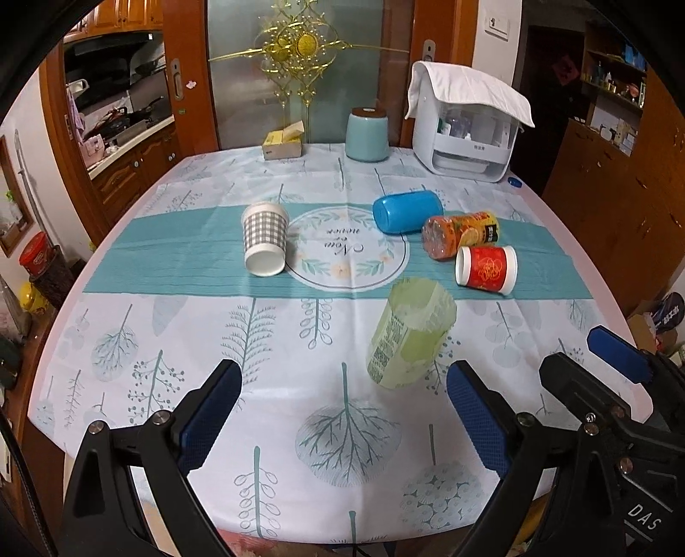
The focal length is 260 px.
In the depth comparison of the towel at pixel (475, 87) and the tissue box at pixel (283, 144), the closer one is the towel.
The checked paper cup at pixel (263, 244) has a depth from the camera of 31.1 centimeters.
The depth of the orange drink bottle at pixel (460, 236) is 34.5 centimeters.
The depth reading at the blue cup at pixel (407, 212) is 38.4 centimeters.
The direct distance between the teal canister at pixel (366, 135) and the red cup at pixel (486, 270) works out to 45.1 centimeters.
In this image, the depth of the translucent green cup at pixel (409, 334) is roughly 18.3 centimeters.
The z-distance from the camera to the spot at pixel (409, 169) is 60.4 centimeters.
